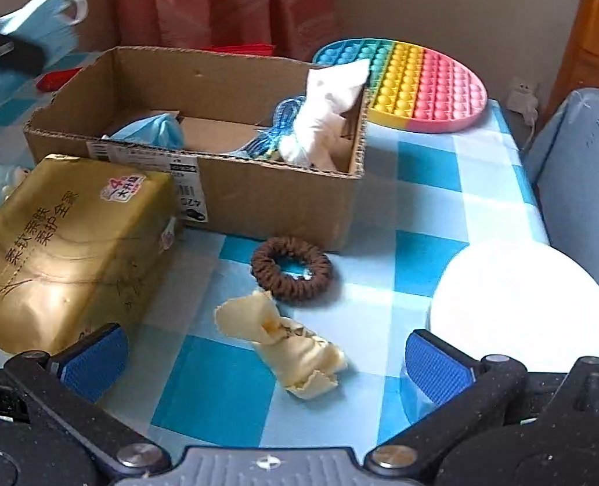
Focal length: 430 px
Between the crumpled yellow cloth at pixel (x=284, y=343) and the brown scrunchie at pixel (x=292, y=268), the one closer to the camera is the crumpled yellow cloth.
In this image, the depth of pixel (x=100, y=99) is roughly 33 cm.
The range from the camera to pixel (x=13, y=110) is 39 cm.
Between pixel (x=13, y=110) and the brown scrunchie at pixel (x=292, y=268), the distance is 38 cm.
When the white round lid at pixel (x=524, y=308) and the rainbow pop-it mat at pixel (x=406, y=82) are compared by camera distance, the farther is the rainbow pop-it mat.
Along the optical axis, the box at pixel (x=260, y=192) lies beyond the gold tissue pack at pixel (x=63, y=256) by 6 cm.
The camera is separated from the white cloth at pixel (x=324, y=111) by 29 cm.
